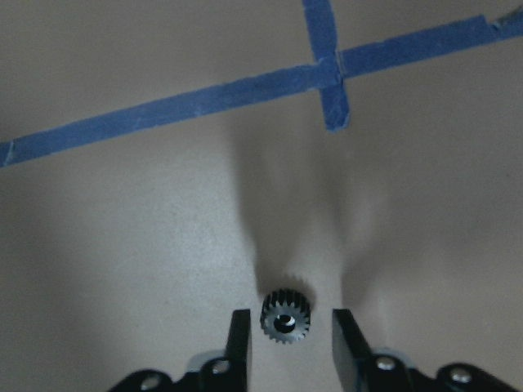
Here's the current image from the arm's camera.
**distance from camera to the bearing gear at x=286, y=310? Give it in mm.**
159 millimetres or so.

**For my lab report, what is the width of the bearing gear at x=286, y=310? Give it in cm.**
Maybe 2 centimetres.

